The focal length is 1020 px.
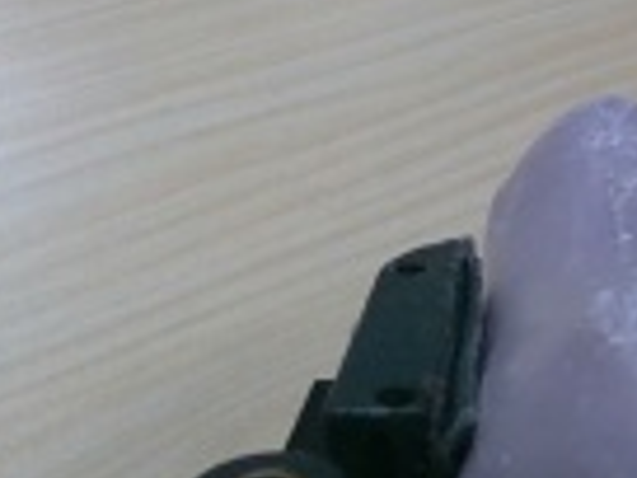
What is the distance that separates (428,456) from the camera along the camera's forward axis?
75 mm

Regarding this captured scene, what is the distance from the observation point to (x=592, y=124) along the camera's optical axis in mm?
118

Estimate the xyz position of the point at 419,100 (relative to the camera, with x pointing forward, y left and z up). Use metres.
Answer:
(0.302, -0.031, 0.041)

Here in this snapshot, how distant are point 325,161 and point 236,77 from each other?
1.71 inches

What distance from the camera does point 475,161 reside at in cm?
28.5

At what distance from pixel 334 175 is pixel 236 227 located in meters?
0.032

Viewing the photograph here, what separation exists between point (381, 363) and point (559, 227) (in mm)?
24

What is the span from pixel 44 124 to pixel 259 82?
0.059 m

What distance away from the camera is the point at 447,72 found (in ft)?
1.023

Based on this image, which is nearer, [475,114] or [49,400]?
[49,400]

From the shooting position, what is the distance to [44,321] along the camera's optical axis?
248 mm

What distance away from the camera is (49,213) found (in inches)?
10.68

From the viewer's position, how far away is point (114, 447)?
0.225 metres

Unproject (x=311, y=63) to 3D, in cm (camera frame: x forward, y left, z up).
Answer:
(31.4, 0.1, 5.3)

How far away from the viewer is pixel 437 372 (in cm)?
8.1

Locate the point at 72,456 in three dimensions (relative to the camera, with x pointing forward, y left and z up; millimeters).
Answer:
(224, 49, -45)

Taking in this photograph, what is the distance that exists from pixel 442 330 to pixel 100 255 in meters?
0.185

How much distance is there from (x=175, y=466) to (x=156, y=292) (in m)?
0.048

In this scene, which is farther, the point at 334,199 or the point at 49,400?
the point at 334,199

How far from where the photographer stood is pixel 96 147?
0.288 meters
